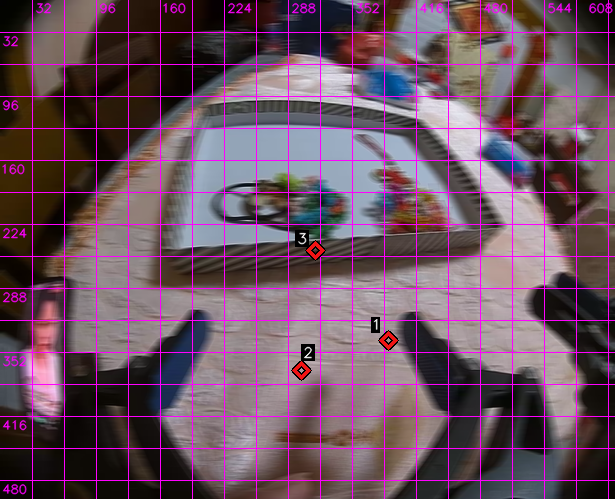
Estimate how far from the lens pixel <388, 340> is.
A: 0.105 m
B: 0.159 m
B: 0.159 m
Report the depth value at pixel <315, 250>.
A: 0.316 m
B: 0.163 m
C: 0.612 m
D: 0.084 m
B: 0.163 m
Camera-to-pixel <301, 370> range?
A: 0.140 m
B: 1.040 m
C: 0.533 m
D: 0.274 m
A: 0.140 m
